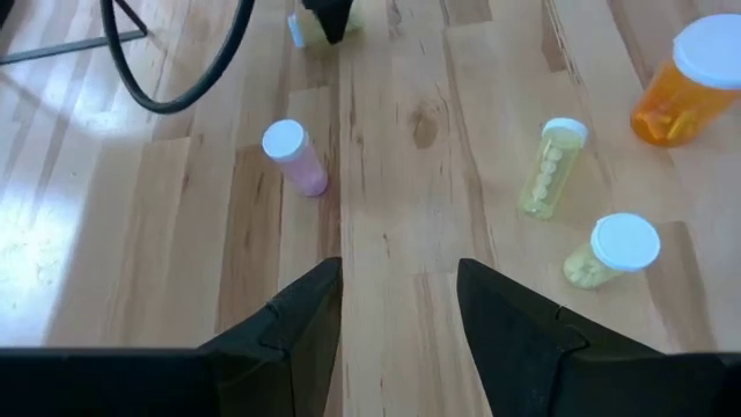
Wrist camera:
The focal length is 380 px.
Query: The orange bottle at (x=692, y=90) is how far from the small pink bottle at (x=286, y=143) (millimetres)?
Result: approx 224 mm
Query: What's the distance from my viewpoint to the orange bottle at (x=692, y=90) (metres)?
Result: The orange bottle at (x=692, y=90) sits about 0.20 m away.
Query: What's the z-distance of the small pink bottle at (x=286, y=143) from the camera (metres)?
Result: Roughly 0.22 m from the viewpoint.
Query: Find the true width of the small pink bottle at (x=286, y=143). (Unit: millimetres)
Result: That'd be about 24 mm.
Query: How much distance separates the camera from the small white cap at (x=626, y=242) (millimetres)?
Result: 165 mm.
